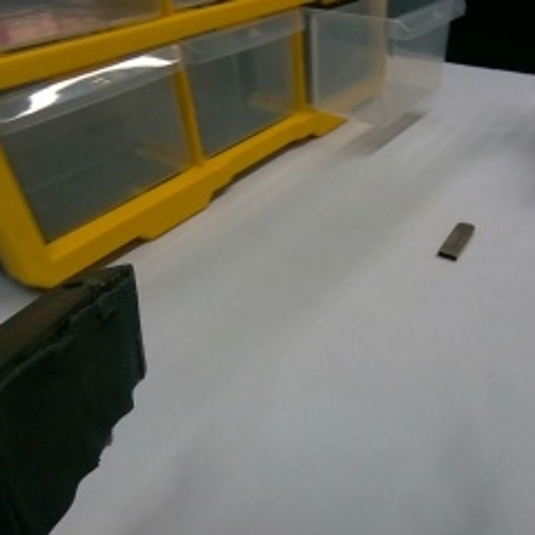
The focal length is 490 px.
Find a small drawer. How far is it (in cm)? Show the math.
Pixel: (90, 128)
Edge pixels: (81, 76), (118, 204)
Span in pixels = sqrt((118 - 81)^2 + (204 - 76)^2) = 133 px
Real span: about 7.6 cm
Distance from the camera = focal length * real span / span in pixels = 490 * 7.6 / 133 = 28.0 cm
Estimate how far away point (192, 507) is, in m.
0.175
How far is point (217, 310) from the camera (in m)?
0.257
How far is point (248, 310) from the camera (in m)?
0.257
